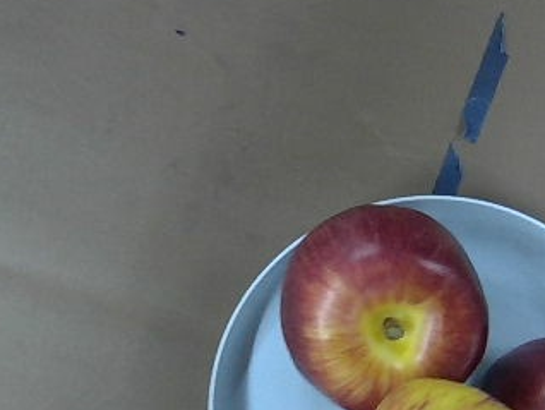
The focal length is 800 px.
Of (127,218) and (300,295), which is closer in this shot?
(300,295)

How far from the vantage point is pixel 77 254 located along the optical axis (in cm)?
34.1

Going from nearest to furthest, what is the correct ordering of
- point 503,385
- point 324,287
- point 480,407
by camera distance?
point 480,407 < point 324,287 < point 503,385

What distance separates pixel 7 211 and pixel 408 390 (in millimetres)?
190

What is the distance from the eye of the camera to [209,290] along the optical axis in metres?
0.341

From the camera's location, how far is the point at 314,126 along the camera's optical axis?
1.100 ft

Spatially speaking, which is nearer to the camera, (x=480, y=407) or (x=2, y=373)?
(x=480, y=407)

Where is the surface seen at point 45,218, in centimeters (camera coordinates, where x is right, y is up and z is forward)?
(-9.7, -0.6, 34.1)

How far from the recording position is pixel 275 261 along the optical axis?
321 millimetres

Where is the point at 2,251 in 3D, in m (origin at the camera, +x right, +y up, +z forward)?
(-0.117, -0.020, 0.342)

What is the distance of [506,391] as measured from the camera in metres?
0.291

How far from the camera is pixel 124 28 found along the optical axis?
0.335 m

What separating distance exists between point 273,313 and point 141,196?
0.075 meters

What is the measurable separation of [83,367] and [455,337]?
0.165 m

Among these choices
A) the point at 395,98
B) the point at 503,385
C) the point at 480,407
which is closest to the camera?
the point at 480,407

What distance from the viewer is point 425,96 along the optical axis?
33.3 centimetres

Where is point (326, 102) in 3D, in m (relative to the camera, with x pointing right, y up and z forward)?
(0.022, 0.043, 0.335)

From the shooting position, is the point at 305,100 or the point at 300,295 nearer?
the point at 300,295

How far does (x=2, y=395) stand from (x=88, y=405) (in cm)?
3.8

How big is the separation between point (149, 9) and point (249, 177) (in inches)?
3.17

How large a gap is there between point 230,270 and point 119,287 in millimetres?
49

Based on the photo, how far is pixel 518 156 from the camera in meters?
0.334

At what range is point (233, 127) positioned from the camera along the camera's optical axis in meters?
0.336
